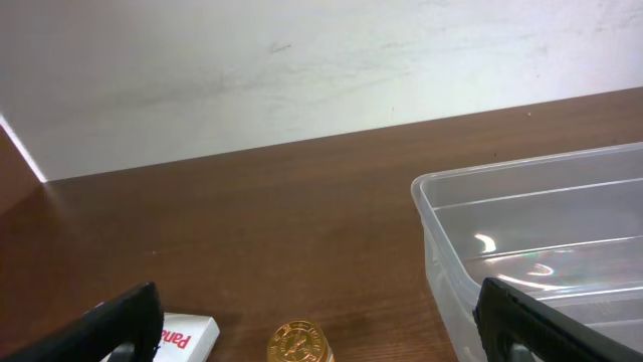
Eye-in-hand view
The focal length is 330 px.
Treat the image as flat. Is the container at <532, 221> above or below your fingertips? Above
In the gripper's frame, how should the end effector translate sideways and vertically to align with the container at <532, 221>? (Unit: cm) Right: 19.4 cm / down: 9.2 cm
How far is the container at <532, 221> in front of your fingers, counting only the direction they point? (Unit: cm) Approximately 18.1 cm
